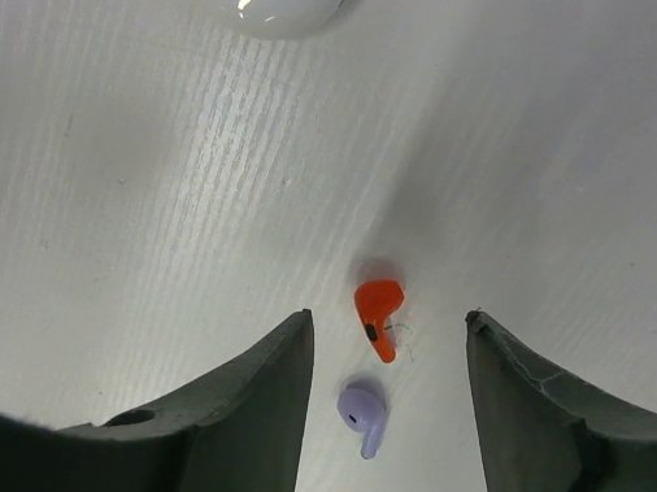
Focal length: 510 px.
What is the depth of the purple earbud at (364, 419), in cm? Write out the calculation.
Real size: about 1.4 cm
Edge pixels: (350, 427), (384, 409)
Size in pixels = sqrt((384 - 350)^2 + (427 - 409)^2) = 38 px
Distance from the camera = focal length * real size / size in pixels = 510 * 1.4 / 38 = 18.8 cm
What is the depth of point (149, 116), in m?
0.153
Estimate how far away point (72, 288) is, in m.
0.178
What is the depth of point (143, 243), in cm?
17.0
